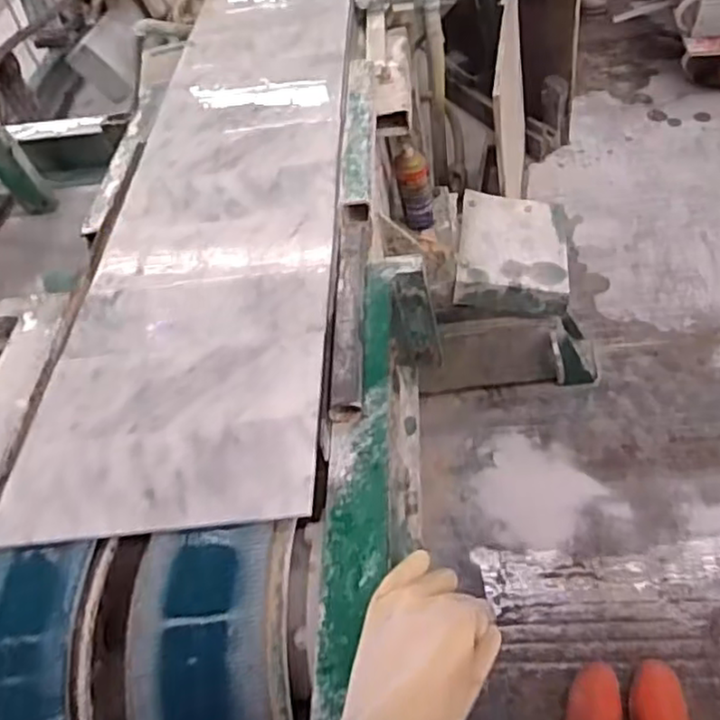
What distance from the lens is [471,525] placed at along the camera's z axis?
137.6cm

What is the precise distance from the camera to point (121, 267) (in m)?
0.885

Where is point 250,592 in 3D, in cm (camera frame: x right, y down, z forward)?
(-8.9, 19.2, 64.9)

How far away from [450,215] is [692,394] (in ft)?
2.186

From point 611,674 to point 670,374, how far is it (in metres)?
0.620

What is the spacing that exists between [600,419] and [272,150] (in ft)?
2.962

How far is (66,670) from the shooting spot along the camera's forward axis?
0.659m

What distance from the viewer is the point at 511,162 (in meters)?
1.749

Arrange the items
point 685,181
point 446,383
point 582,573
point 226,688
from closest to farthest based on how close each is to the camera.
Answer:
1. point 226,688
2. point 582,573
3. point 446,383
4. point 685,181

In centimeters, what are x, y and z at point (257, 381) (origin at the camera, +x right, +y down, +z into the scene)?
(-10.4, 1.5, 74.9)

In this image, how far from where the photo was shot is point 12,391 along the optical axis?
85.4 centimetres

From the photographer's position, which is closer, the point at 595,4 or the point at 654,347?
the point at 654,347

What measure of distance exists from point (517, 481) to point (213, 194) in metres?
0.852

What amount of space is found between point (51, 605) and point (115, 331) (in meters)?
0.290

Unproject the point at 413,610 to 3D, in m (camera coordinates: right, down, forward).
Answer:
(0.050, 0.199, 0.598)

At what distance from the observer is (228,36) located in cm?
117.2

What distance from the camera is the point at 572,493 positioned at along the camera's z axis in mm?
1364

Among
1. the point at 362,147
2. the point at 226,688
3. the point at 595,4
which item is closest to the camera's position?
the point at 226,688

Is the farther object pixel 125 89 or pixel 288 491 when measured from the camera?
pixel 125 89

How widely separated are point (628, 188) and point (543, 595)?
110.3 centimetres

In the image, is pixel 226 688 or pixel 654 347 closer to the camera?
pixel 226 688

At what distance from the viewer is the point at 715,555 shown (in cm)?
124.0

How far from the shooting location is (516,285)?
122.8cm
